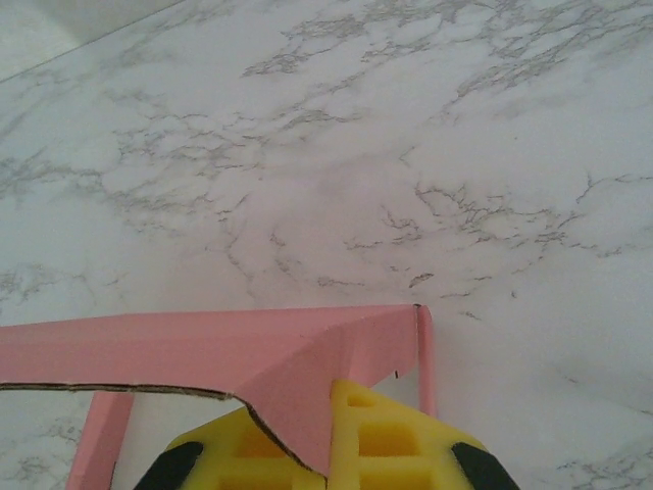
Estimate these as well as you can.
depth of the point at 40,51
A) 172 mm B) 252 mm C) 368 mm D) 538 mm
D
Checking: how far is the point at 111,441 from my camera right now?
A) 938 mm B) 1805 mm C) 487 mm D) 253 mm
D
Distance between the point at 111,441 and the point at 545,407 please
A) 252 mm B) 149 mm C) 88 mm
A
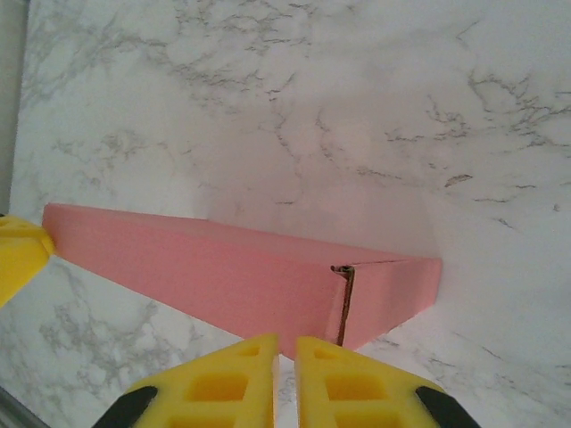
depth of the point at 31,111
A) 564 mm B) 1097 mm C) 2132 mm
A
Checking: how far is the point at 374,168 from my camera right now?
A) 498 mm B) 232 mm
B
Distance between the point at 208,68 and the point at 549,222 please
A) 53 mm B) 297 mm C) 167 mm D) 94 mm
B
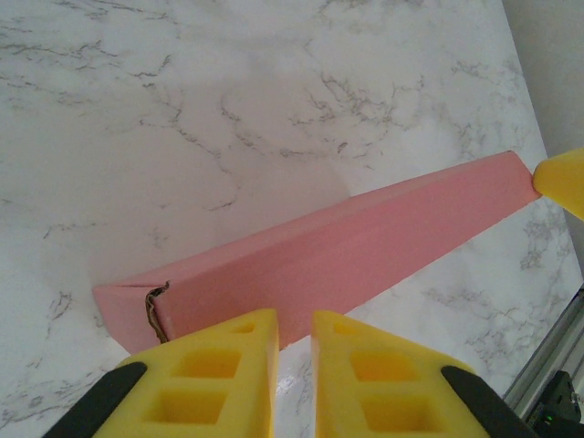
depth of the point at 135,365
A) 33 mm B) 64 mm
B
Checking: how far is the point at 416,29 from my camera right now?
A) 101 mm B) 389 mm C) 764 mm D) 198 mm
B
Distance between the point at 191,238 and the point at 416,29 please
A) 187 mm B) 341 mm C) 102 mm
B
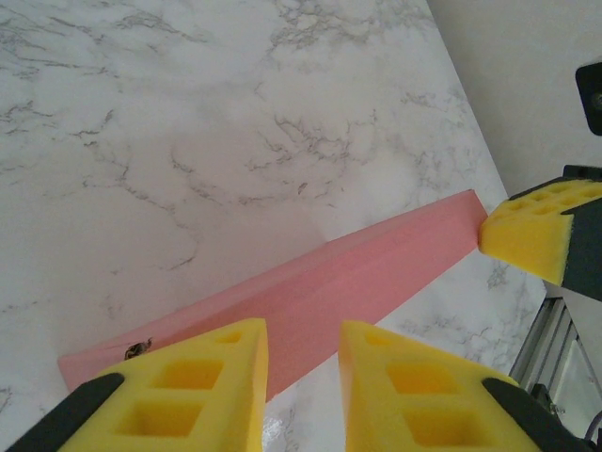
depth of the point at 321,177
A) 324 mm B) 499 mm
A
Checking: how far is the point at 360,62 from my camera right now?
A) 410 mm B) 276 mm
A
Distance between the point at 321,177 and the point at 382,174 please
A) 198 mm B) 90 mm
B
